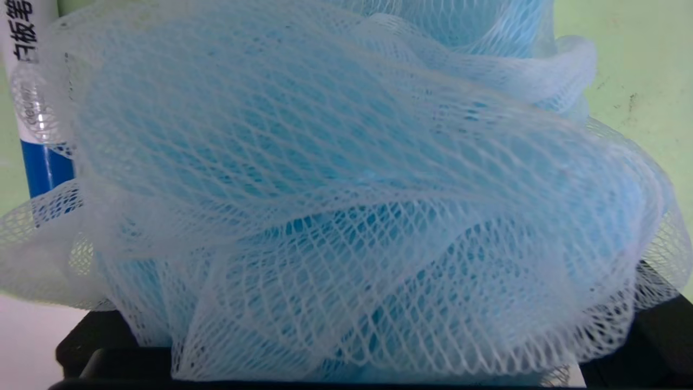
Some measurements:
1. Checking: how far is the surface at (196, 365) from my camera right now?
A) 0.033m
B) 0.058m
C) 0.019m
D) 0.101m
B
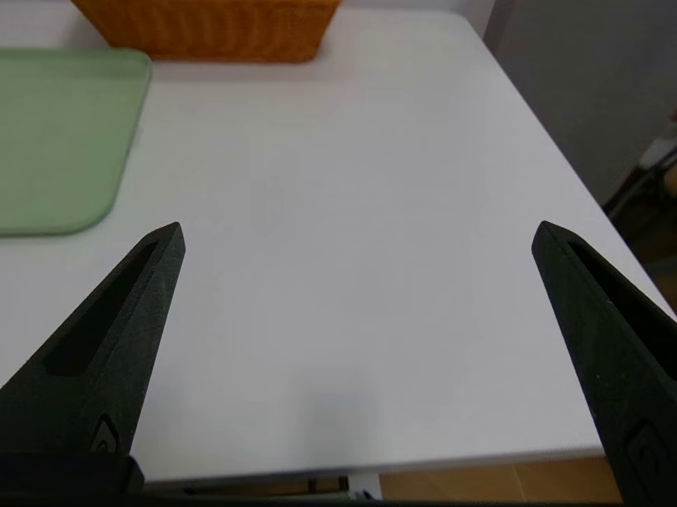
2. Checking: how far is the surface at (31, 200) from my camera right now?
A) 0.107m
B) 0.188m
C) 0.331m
C
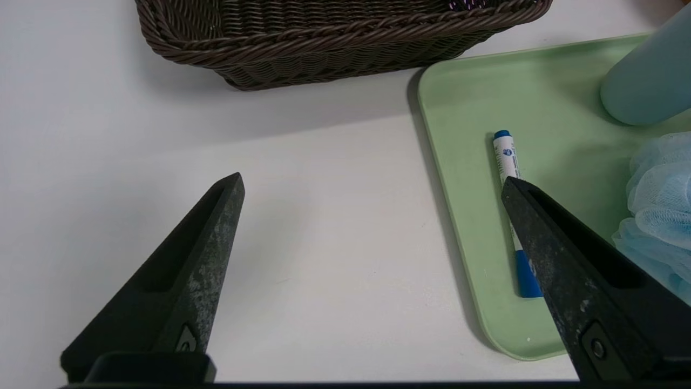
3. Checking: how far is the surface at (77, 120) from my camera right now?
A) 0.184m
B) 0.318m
B
